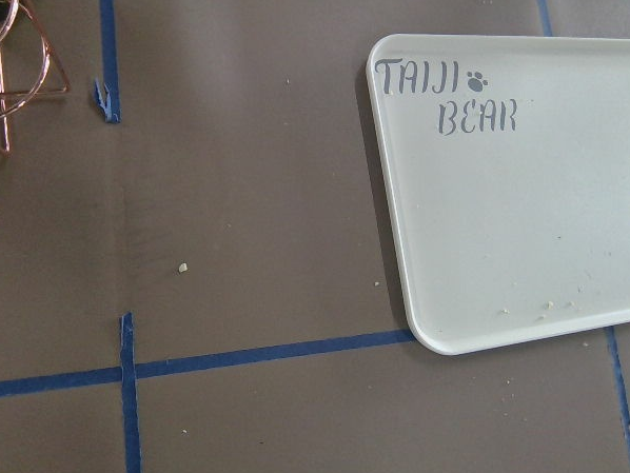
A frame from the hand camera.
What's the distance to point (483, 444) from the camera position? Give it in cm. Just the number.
38.3
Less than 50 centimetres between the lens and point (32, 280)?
Yes.
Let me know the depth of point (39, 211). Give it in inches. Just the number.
12.9
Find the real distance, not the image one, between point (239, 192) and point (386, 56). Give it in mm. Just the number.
175
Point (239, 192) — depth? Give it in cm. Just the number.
36.6
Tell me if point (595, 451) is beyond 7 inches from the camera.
Yes.
